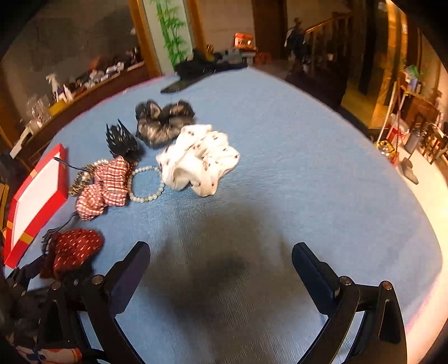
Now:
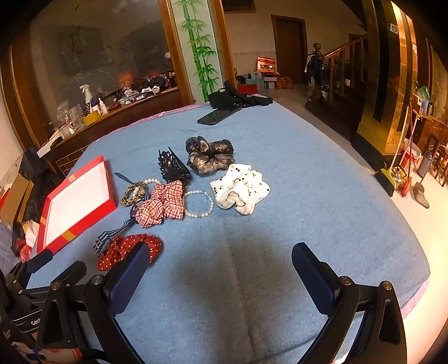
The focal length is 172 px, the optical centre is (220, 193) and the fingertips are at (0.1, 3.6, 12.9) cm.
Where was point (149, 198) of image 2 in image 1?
[93, 183]
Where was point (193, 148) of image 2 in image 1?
[142, 115]
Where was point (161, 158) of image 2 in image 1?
[109, 134]
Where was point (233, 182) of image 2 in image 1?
[185, 152]
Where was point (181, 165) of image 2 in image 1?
[130, 137]
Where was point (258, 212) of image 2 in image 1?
[224, 189]
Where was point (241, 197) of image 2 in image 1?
[194, 175]
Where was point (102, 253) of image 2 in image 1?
[47, 256]
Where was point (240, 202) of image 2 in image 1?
[194, 181]
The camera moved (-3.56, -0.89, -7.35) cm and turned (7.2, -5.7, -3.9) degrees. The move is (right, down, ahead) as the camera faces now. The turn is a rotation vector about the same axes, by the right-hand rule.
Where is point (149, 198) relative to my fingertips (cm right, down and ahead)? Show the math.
In image 1: (93, 183)
Lens distortion: too large to triangulate
Estimated depth: about 29.5 cm
Right of the camera: about -13.0 cm
Down from the camera: about 0.9 cm
From the fingertips = (right, down, depth) - fingertips = (-13.0, 0.9, 29.5) - (0.1, 3.6, 12.9) = (-13.1, -2.7, 16.6) cm
Between the fingers? no
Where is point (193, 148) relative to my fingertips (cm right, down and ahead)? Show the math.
In image 1: (142, 115)
Lens distortion: too large to triangulate
Estimated depth: about 33.2 cm
Right of the camera: about -5.5 cm
Down from the camera: about -8.9 cm
From the fingertips = (right, down, depth) - fingertips = (-5.5, -8.9, 33.2) - (0.1, 3.6, 12.9) = (-5.6, -12.5, 20.3) cm
Between the fingers? no
